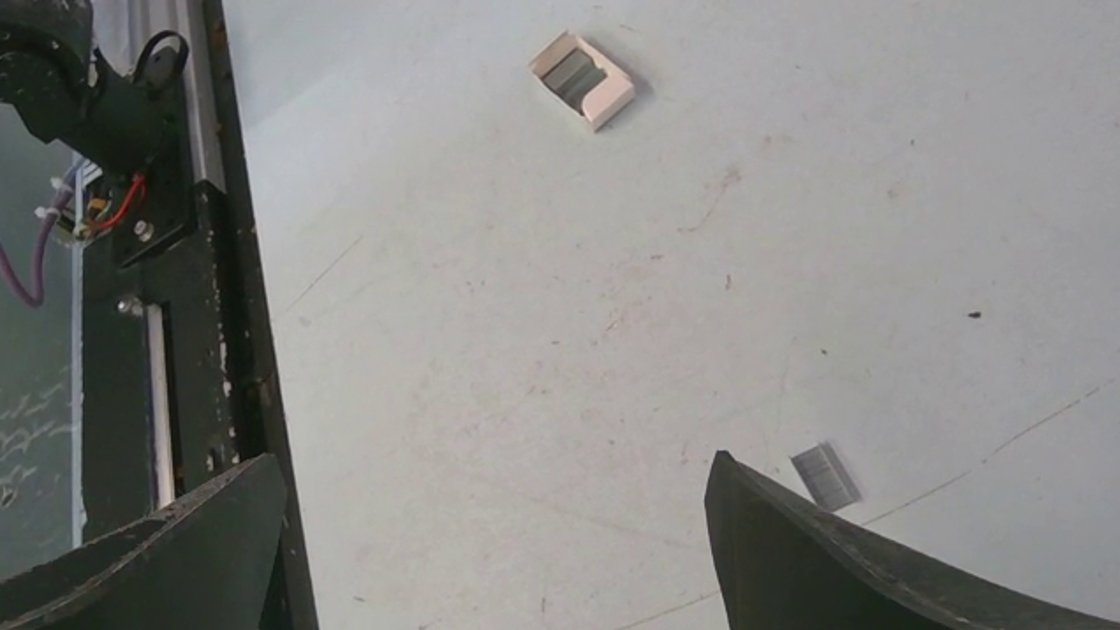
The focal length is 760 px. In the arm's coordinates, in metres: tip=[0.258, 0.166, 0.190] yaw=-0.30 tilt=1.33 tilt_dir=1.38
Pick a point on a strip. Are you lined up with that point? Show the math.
Strip: pixel (825, 476)
Where the gripper would land if it went straight down: (681, 602)
Error right in the picture ~ 0.061 m
Error up in the picture ~ 0.043 m
Picture right, in the arm's axes = (cos(yaw), sin(yaw)) = (cos(-0.30), sin(-0.30)) = (0.955, -0.296)
Picture up, in the arm's axes = (-sin(yaw), cos(yaw)) = (0.296, 0.955)
Move = error right * picture right + error up * picture up = 0.061 * (0.955, -0.296) + 0.043 * (0.296, 0.955) = (0.071, 0.023) m
New position = tip + move = (0.258, 0.166) + (0.071, 0.023) = (0.329, 0.189) m
Length of the move = sqrt(0.071**2 + 0.023**2) = 0.075 m
Lined up (within 0.02 m)? 0.075 >= 0.02, so no
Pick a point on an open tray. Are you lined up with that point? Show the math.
Open tray: pixel (582, 78)
Where the gripper would land if it went straight down: (681, 602)
Error right in the picture ~ -0.024 m
Error up in the picture ~ 0.279 m
Picture right, in the arm's axes = (cos(yaw), sin(yaw)) = (cos(-0.30), sin(-0.30)) = (0.955, -0.296)
Picture up, in the arm's axes = (-sin(yaw), cos(yaw)) = (0.296, 0.955)
Move = error right * picture right + error up * picture up = -0.024 * (0.955, -0.296) + 0.279 * (0.296, 0.955) = (0.060, 0.274) m
New position = tip + move = (0.258, 0.166) + (0.060, 0.274) = (0.318, 0.440) m
Length of the move = sqrt(0.060**2 + 0.274**2) = 0.280 m
Lined up (within 0.02 m)? 0.280 >= 0.02, so no
